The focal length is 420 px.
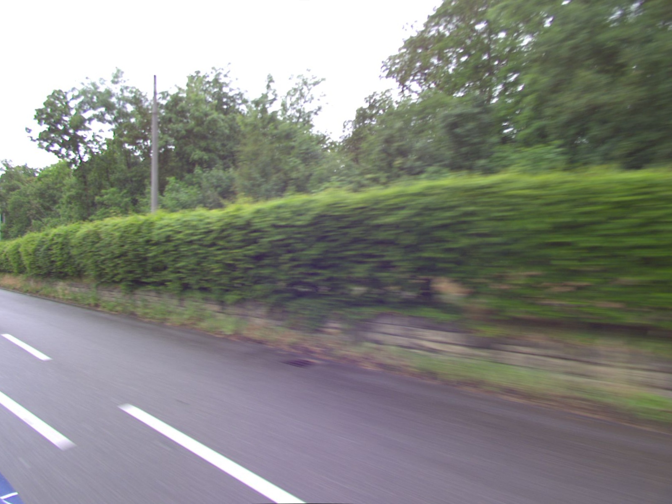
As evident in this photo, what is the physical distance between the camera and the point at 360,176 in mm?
16630

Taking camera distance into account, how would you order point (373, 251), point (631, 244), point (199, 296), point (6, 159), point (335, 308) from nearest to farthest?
point (631, 244)
point (373, 251)
point (335, 308)
point (199, 296)
point (6, 159)

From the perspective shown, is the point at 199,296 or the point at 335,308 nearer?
the point at 335,308

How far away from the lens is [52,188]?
50205 mm

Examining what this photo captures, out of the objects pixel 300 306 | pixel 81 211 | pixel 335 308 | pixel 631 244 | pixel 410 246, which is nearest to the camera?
pixel 631 244

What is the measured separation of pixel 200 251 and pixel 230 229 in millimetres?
1210

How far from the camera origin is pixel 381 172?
1635cm

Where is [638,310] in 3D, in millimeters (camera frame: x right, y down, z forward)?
(3163, 599, 4636)

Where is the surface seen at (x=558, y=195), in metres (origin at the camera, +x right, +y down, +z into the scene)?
(2.51, -0.63, 4.94)

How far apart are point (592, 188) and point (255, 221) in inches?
213

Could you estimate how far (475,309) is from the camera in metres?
6.19

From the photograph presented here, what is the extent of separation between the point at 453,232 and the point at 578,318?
1.68m

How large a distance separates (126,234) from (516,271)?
1021 cm

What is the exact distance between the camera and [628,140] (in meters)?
11.4

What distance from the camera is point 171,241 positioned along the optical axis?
33.0 feet

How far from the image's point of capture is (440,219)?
5.58 m

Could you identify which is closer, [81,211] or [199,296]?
[199,296]

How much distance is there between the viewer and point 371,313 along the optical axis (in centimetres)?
660

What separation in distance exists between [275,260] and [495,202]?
4.60 metres

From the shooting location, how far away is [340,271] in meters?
6.82

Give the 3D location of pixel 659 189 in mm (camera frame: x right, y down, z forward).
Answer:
(3160, -599, 4346)

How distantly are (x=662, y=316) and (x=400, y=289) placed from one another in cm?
313

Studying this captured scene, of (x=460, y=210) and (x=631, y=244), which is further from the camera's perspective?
(x=460, y=210)
